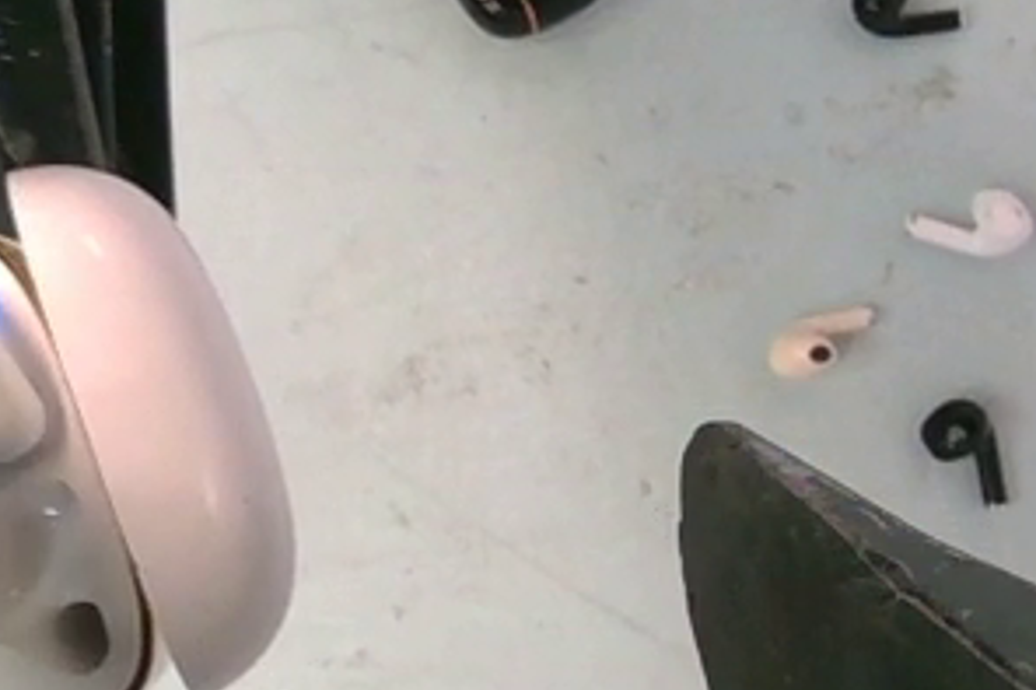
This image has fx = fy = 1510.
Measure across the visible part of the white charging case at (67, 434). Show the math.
True size ≈ 4.6 cm
Edges: (1, 241), (150, 675)
Apparent size = √((150 - 1)² + (675 - 241)²) = 459 px
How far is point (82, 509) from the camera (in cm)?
14.9
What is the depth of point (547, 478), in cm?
42.4
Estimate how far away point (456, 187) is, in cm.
43.9
